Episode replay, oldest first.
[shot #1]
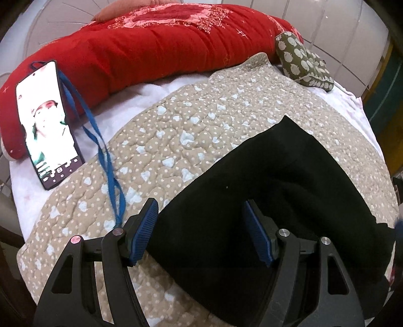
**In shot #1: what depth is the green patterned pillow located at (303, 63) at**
~355 millimetres.

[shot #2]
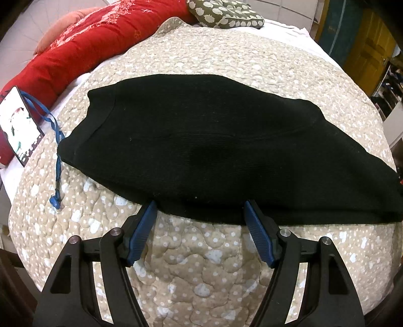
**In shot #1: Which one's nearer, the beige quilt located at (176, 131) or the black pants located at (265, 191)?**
The black pants.

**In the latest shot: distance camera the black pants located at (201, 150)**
~117 millimetres.

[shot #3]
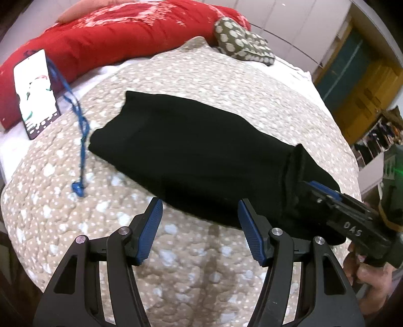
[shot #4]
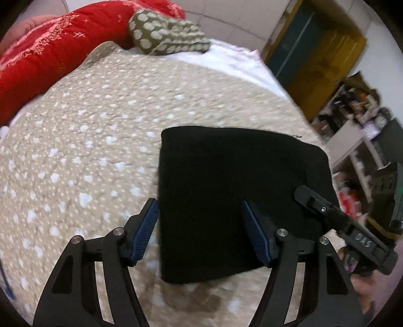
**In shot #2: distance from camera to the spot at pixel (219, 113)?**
~132 millimetres.

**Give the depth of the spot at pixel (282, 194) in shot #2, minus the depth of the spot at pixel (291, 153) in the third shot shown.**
-95 millimetres.

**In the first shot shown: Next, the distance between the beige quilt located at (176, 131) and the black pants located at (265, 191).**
~126 millimetres.

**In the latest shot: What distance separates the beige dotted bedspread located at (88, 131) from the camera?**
~185 millimetres.

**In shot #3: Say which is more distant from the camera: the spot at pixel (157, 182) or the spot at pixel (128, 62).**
The spot at pixel (128, 62).

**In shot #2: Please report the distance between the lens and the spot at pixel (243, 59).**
~256 millimetres.

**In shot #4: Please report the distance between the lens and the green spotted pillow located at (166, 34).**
~379 millimetres.

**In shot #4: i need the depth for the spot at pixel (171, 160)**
~146 millimetres.

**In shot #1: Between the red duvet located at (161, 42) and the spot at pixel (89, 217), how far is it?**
~270 millimetres.

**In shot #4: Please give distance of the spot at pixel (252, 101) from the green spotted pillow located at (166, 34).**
~370 millimetres.

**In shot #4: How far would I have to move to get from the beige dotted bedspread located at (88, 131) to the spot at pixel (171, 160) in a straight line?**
~153 millimetres.

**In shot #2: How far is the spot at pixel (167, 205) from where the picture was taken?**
~113 millimetres.

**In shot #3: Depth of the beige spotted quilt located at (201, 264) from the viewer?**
~130 millimetres.

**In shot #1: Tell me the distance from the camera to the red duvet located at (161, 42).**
~195 millimetres.

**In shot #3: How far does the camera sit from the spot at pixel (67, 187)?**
~123 millimetres.

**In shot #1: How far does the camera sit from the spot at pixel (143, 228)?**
~82 millimetres.

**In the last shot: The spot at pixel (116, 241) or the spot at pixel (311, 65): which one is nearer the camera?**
The spot at pixel (116, 241).

